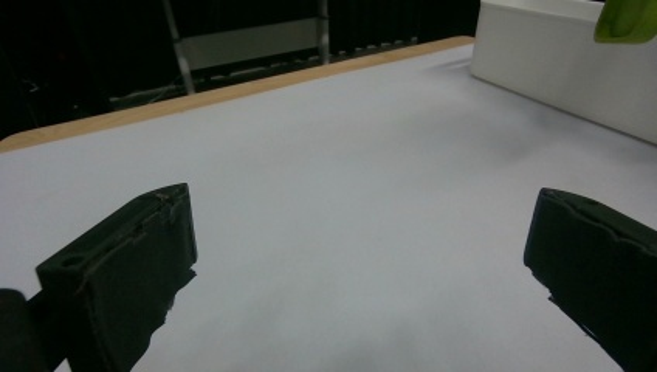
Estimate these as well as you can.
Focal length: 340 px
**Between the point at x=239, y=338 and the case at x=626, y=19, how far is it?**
about 34.6 cm

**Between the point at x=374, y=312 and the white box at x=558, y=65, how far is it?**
about 34.7 cm

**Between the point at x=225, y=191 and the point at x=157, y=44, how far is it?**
about 199.0 cm

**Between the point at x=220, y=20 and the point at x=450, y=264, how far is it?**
about 196.0 cm

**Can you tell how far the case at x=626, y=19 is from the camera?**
about 24.9 cm

